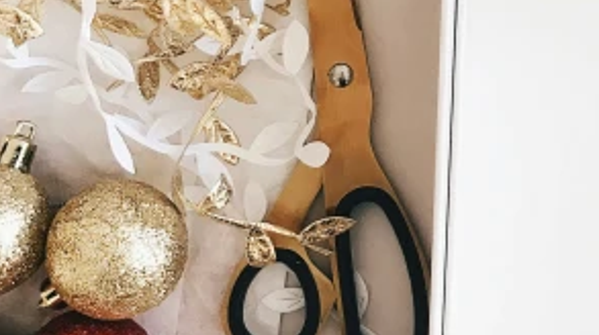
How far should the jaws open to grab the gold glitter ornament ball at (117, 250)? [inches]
2

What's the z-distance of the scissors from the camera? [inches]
26

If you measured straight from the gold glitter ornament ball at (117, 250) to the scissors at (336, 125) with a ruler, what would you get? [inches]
3

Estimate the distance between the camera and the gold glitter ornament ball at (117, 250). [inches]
24

